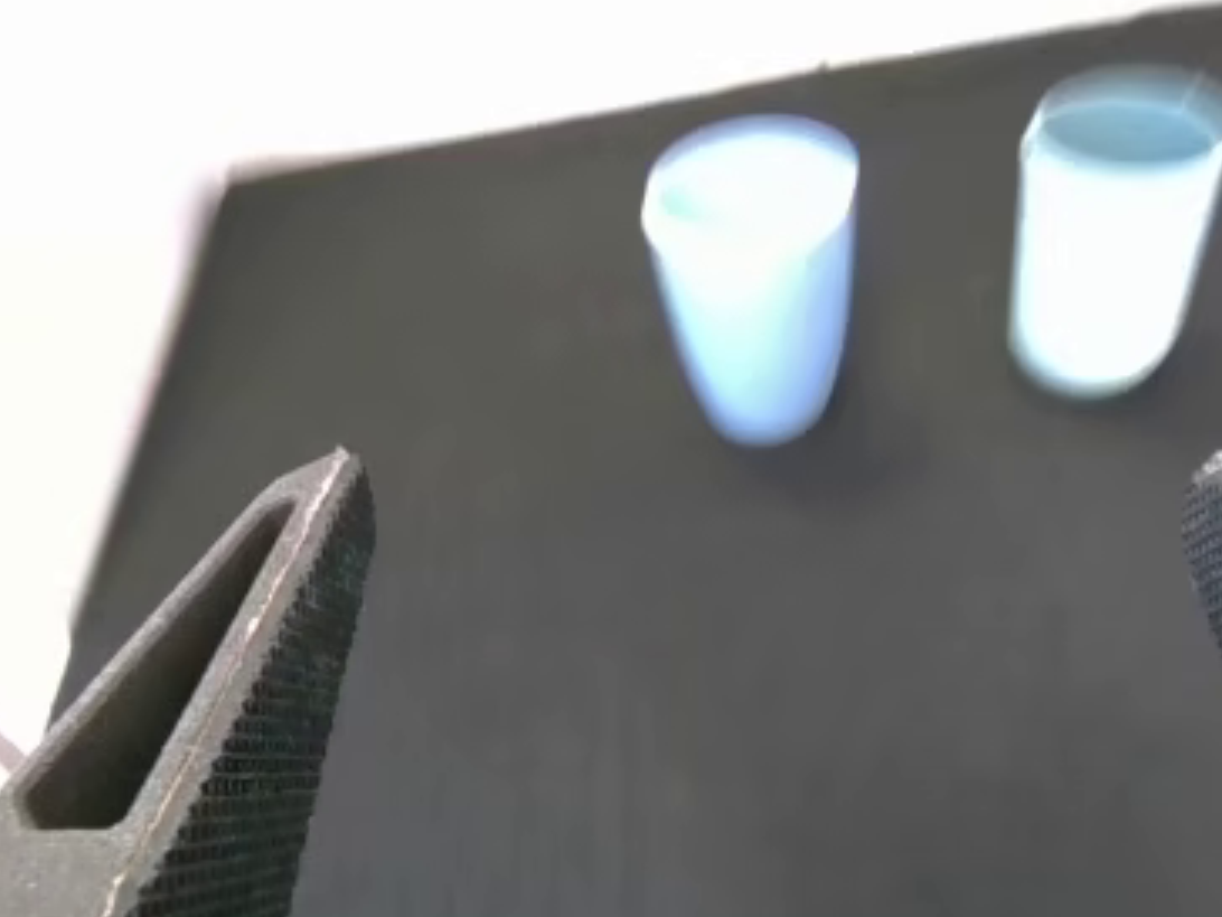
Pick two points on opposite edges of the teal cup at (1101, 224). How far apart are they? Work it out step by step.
Physical size ≈ 7.1 cm
Edge pixels: (1018, 200), (1201, 254)
Apparent size = √((1201 − 1018)² + (254 − 200)²) = 191 px
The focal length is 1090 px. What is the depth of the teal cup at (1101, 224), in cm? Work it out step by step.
Depth = focal length × physical size ÷ apparent size = 1090 × 7.1 ÷ 191 = 40.5 cm
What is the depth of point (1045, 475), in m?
0.43
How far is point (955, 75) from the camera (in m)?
0.65
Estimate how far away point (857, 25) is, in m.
0.66
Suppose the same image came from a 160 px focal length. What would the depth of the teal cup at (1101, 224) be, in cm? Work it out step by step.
Depth = focal length × physical size ÷ apparent size = 160 × 7.1 ÷ 191 = 5.9 cm
